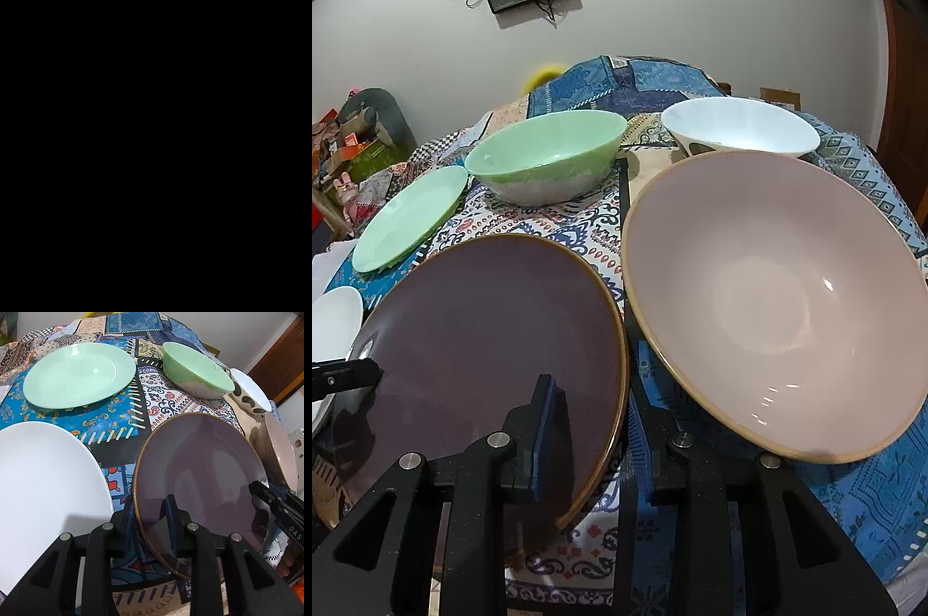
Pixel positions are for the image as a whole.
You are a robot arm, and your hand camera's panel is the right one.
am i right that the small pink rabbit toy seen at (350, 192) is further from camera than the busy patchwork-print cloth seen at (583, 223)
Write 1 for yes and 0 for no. 1
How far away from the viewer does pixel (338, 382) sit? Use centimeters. approx. 10.8 cm
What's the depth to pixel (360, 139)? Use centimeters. approx. 94.4 cm
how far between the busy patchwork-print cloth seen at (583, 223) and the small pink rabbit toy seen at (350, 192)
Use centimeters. approx. 110.9 cm
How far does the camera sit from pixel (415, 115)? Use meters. approx. 1.114 m
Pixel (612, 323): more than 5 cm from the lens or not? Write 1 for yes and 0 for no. 1
